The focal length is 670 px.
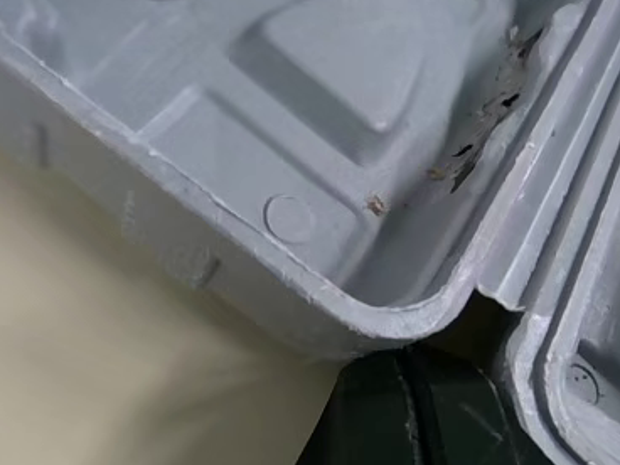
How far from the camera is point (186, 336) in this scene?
9.6 centimetres

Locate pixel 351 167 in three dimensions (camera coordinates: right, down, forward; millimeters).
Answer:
(7, -10, 104)

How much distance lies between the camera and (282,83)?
105 millimetres

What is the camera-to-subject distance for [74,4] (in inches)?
3.83

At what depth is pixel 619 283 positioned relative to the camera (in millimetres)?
116

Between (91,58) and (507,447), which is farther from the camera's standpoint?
(91,58)

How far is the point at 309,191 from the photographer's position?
0.099m

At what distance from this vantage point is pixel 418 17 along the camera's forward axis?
126 mm

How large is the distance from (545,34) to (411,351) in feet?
0.226

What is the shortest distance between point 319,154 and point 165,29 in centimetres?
2.9

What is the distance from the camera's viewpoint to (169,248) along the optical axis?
77 mm

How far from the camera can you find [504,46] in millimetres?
132

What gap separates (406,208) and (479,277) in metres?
0.022

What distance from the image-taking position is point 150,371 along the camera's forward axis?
3.59 inches

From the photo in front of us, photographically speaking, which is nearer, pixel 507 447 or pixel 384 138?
pixel 507 447

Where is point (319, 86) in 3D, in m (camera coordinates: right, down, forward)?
(0.002, -0.022, 0.104)

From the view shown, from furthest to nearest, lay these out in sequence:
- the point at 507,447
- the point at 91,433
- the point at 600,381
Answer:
the point at 600,381 → the point at 91,433 → the point at 507,447

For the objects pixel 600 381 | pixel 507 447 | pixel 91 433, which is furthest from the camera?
pixel 600 381

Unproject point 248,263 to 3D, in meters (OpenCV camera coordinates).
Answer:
(-0.006, 0.003, 0.071)

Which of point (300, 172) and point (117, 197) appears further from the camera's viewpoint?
point (300, 172)

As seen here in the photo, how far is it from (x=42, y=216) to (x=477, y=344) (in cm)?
6.2

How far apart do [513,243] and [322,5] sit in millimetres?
54
